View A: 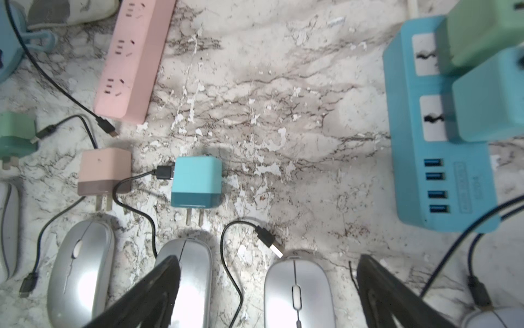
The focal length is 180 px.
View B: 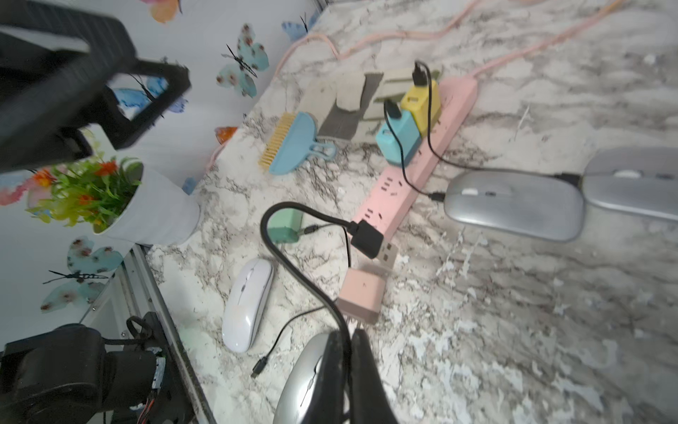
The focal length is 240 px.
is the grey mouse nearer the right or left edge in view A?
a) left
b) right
a
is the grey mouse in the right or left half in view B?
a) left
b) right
b
